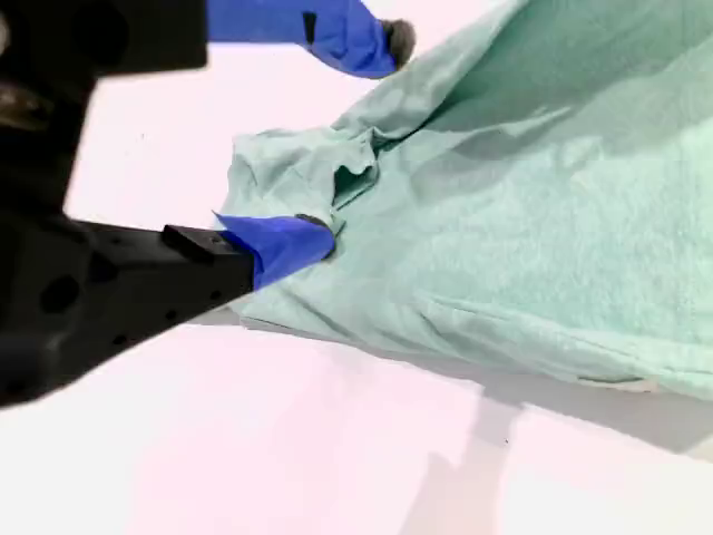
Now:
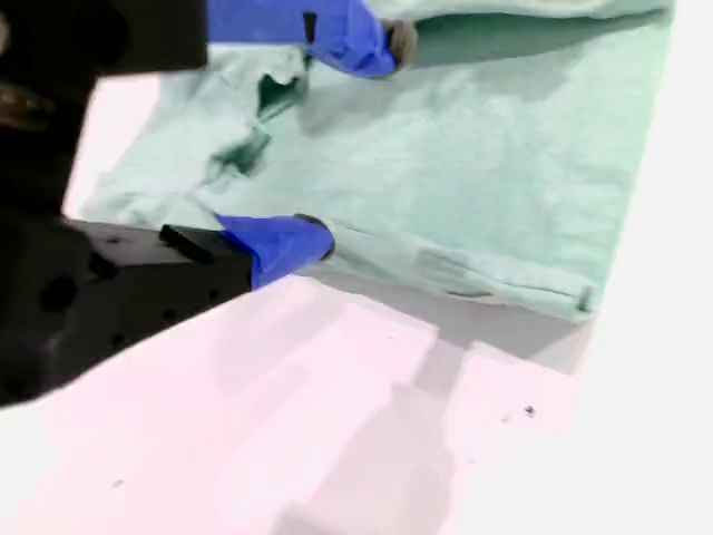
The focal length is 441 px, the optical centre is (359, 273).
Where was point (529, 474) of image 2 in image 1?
out of view
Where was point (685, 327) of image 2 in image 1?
out of view
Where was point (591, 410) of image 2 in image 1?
out of view
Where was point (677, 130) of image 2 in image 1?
out of view
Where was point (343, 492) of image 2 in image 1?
out of view
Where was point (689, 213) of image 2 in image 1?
out of view
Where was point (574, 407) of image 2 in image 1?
out of view
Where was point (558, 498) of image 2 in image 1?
out of view
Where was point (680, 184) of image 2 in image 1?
out of view
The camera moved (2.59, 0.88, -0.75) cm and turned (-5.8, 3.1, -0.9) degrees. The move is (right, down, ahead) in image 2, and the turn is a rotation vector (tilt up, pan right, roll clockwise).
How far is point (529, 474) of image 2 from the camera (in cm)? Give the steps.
Same point in image 1: out of view, so can't triangulate
Depth by eye: about 11.5 cm
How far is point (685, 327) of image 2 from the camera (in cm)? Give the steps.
Same point in image 1: out of view, so can't triangulate
Depth by eye: about 10.7 cm
